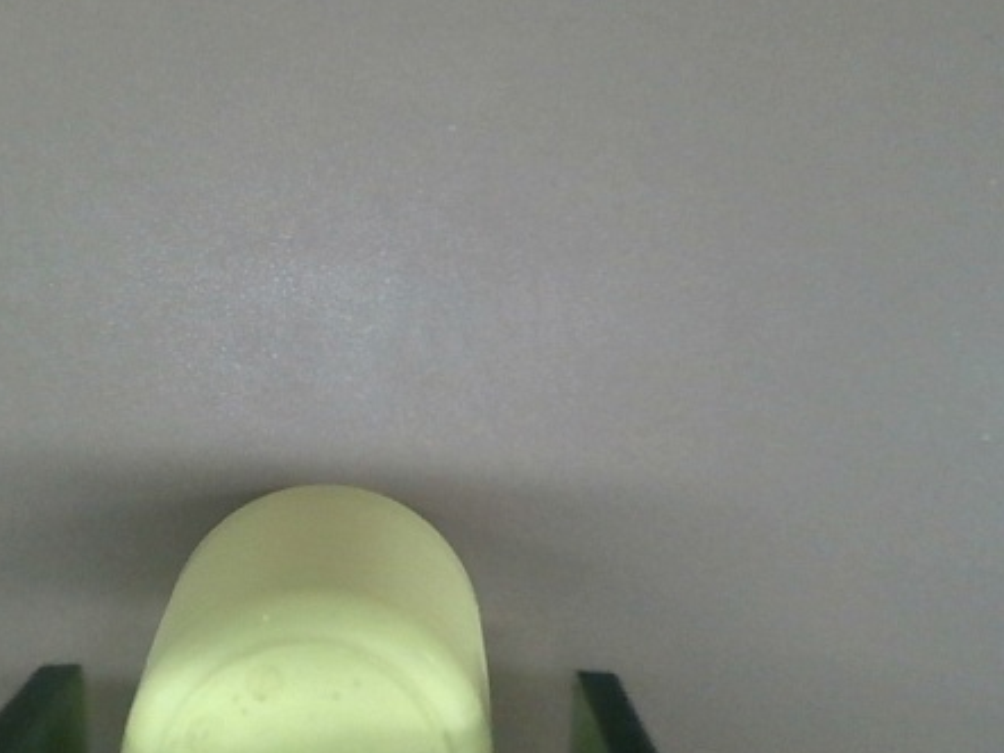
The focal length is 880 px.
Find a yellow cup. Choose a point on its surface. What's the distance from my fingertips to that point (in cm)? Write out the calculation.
Where the fingertips would meet: pixel (337, 697), depth ~ 16.4 cm
Yellow cup: pixel (307, 742), depth ~ 12.8 cm
Ahead = object depth - fingertip depth = 12.8 - 16.4 = -3.6 cm
Right of the fingertips ~ -0.2 cm
Down from the fingertips ~ -0.6 cm
Distance = sqrt(ahead**2 + right**2 + down**2) = sqrt((-3.6)**2 + (-0.2)**2 + (-0.6)**2) = 3.7 cm
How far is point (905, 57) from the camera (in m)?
0.224
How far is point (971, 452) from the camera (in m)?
0.221
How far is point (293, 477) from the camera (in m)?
0.211
